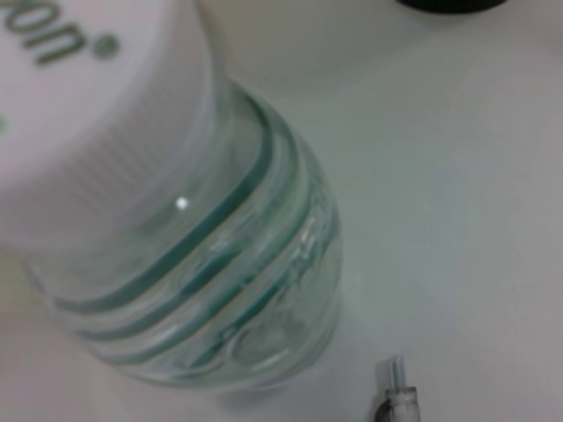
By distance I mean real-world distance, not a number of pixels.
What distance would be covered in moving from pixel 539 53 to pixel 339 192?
0.106 meters

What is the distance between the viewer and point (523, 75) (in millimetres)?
229

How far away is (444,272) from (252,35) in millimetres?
137

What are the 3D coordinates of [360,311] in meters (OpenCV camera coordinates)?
(0.033, 0.038, 0.207)

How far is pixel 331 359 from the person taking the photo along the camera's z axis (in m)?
0.203

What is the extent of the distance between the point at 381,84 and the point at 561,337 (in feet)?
0.404

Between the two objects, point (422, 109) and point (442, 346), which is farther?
point (422, 109)

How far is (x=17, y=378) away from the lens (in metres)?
0.215

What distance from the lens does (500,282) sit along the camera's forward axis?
0.205m

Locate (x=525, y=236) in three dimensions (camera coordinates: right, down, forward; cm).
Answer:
(9.7, 0.9, 20.9)

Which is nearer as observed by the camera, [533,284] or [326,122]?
[533,284]

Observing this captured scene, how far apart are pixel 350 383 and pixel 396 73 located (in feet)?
0.435

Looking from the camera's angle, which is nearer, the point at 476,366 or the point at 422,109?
the point at 476,366

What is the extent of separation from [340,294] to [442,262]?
42 millimetres

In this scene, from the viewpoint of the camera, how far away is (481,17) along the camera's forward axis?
0.787ft

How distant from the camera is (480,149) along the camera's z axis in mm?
222

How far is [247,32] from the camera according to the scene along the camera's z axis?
9.92 inches

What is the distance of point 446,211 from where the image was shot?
21.5 centimetres

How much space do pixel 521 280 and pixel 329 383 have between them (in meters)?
0.082

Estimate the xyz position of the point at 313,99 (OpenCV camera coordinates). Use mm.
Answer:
(17, -50, 237)

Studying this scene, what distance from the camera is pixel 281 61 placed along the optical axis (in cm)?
24.5
